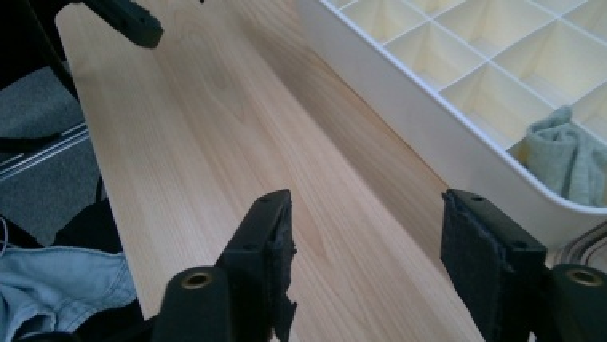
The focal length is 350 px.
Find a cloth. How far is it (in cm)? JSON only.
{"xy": [567, 159], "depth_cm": 18.1}
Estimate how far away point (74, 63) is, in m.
0.377
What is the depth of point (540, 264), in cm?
6.7
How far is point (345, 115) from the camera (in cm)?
28.6
